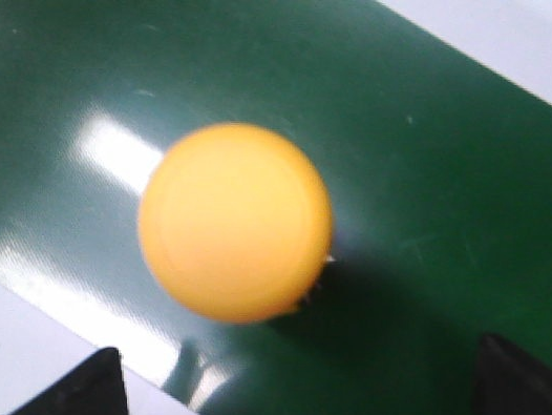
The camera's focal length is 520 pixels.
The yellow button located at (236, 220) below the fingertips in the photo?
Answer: No.
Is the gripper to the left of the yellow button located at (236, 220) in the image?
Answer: No.
